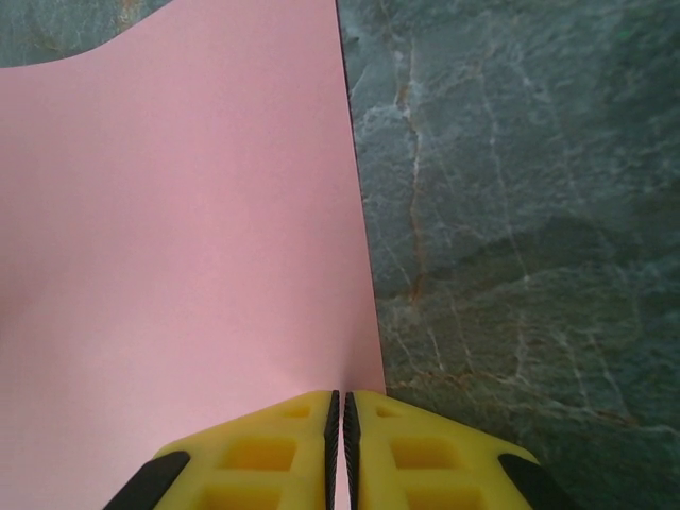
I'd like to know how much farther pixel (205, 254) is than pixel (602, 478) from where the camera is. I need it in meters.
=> around 0.049 metres
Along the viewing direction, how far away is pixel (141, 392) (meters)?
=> around 0.155 metres
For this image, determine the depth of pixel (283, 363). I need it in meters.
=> around 0.104 metres
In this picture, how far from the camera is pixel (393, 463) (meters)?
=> around 0.061 metres
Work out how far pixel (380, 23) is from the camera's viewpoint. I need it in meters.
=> around 0.065 metres
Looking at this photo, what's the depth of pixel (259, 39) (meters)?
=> around 0.081 metres
